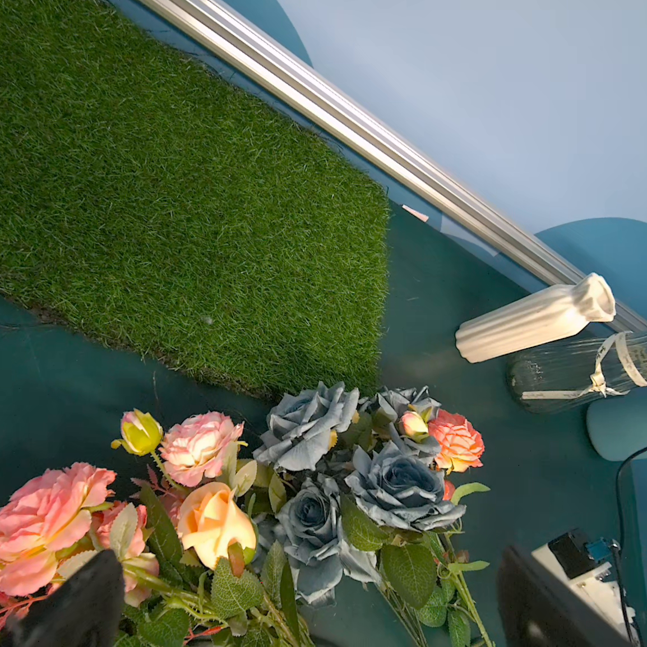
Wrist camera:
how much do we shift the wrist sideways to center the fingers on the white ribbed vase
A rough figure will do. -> right by 11 inches
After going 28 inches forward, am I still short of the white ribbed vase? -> no
